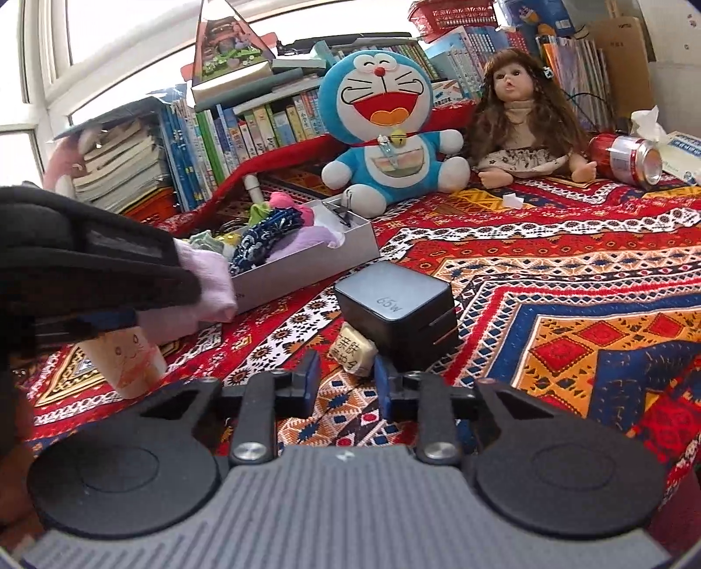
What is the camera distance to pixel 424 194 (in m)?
0.469

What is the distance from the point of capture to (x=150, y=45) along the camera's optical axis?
0.549 m

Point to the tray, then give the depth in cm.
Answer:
(307, 267), 28.4 cm

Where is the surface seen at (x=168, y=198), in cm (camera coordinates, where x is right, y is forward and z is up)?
(-31.8, 50.8, 14.3)

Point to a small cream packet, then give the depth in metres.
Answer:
(353, 355), 0.171 metres

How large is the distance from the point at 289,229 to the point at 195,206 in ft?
1.060

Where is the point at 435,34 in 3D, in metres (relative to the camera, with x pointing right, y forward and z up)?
(0.205, 0.582, 0.571)

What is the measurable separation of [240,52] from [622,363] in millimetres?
758

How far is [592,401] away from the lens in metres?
0.105

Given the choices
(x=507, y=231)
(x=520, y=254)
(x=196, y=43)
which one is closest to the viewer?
(x=520, y=254)

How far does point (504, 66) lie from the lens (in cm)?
38.5

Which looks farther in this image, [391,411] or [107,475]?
[391,411]

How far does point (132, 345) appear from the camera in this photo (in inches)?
8.02

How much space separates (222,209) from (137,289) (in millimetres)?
506

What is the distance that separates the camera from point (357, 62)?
0.379 m

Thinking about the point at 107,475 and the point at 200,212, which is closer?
the point at 107,475

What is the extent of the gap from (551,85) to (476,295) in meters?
0.414

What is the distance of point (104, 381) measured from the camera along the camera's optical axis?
0.235m

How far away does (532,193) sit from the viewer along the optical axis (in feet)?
1.146
